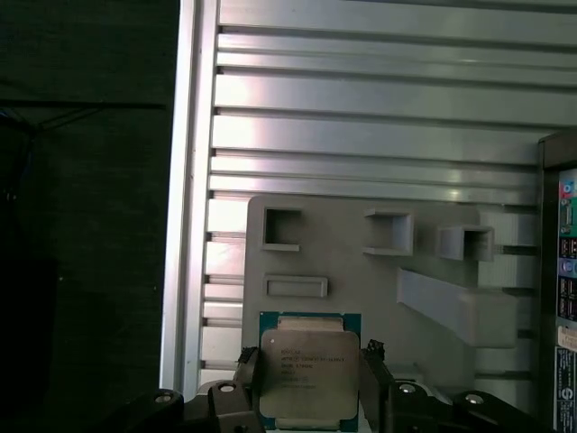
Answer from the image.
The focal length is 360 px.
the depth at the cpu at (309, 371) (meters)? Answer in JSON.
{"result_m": 0.153}
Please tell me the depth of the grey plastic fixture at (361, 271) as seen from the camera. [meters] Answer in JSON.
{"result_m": 0.331}
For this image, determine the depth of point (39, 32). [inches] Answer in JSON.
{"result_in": 46.7}
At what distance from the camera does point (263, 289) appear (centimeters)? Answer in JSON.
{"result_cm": 31.6}
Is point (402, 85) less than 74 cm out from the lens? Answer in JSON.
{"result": true}
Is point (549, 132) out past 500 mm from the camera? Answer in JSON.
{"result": false}
